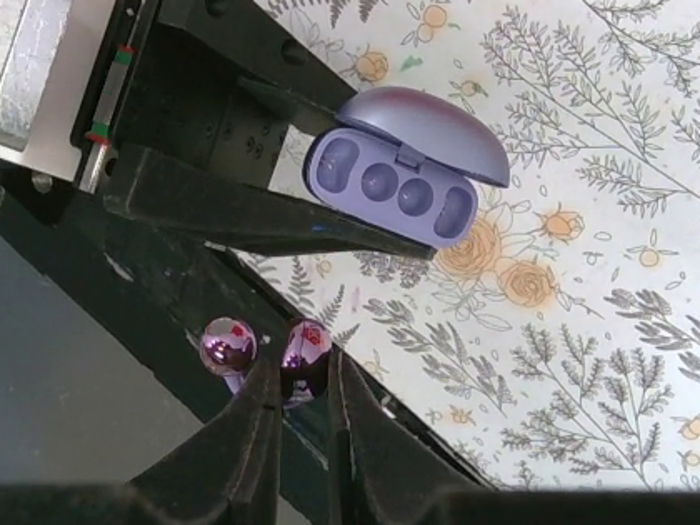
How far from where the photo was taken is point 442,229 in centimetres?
23.7

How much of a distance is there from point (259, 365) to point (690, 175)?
0.287 metres

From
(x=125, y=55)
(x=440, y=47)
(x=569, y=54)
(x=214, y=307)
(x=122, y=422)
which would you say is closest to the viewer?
(x=125, y=55)

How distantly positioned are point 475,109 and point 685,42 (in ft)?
0.341

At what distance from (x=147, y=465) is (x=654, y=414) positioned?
385 mm

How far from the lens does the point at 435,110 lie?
0.208 m

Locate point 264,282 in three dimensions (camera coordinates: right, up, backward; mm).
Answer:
(-60, -14, -451)

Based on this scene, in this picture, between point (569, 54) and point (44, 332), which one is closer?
point (569, 54)

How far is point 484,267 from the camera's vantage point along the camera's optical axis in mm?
388

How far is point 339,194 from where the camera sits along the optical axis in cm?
22.4

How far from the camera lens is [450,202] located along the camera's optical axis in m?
0.235

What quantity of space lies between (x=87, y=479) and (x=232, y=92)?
0.459m

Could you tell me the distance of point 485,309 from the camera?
394 millimetres

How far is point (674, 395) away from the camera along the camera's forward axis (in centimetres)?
36.7

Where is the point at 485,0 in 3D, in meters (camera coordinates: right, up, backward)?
(0.071, 0.138, -0.354)

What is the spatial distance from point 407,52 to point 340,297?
155 millimetres

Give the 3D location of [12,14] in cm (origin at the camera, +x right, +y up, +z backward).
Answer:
(-7.4, 5.5, -14.1)

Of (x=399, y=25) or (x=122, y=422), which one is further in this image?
(x=122, y=422)

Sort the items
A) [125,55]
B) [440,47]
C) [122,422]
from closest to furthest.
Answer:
[125,55]
[440,47]
[122,422]

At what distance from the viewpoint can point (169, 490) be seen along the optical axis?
0.239 feet

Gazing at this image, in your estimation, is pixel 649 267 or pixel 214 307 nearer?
pixel 649 267

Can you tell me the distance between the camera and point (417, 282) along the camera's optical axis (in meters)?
0.406

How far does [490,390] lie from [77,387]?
0.347m
